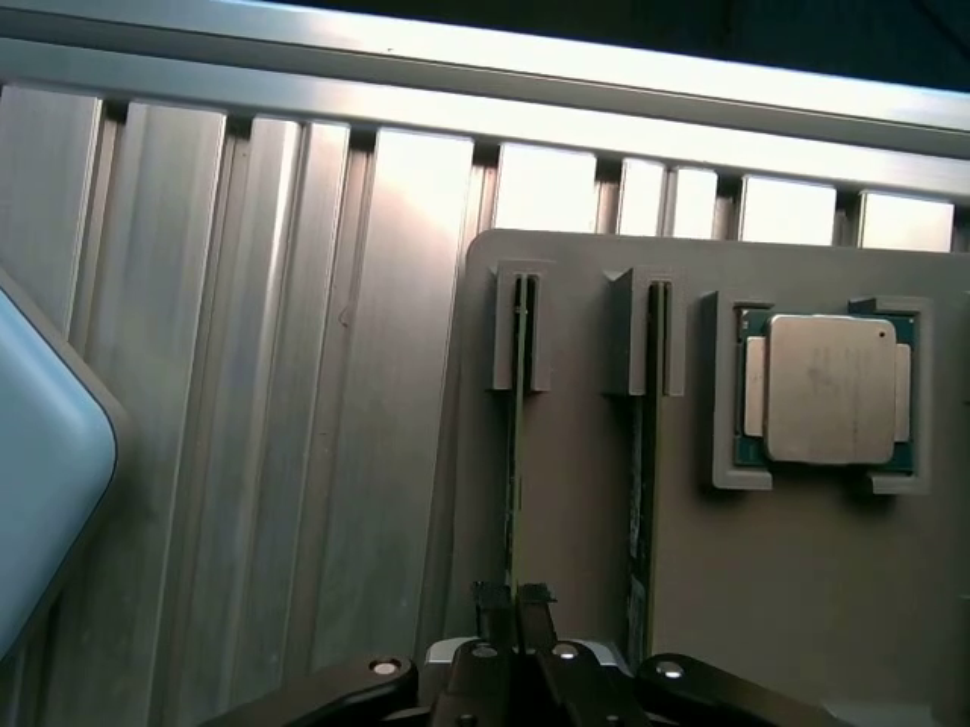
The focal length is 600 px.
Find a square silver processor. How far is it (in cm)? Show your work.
Position in the image: (829, 393)
Endpoints: (830, 317), (830, 464)
Size in pixels = 464 − 317 = 147 px
Physical size ≈ 4.3 cm
Depth = focal length × physical size ÷ size in pixels = 600 × 4.3 ÷ 147 = 17.6 cm
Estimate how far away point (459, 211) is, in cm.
19.3
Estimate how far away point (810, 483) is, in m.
0.18
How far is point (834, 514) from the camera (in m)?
0.18
